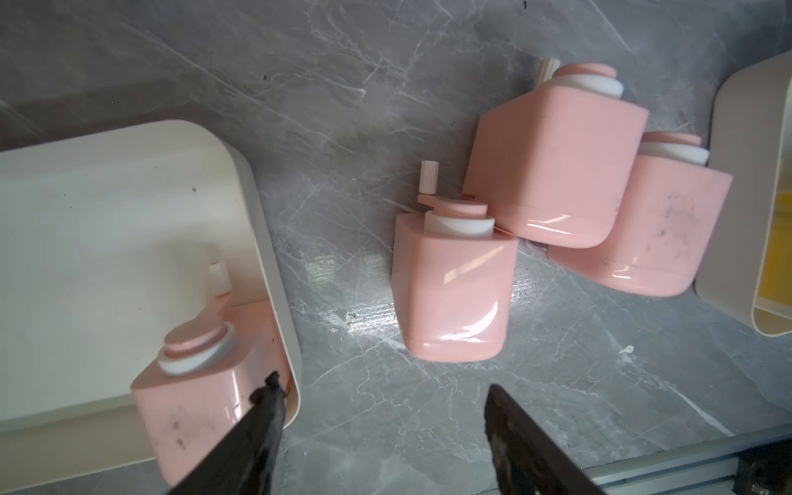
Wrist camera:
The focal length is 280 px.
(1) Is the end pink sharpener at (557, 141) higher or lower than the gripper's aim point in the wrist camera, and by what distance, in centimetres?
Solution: 7.0 centimetres up
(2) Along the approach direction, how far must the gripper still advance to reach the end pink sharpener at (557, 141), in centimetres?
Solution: 6.5 centimetres
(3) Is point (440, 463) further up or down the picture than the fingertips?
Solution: down
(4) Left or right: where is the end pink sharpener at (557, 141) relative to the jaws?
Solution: right
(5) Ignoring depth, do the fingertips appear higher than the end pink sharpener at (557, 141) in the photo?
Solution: no
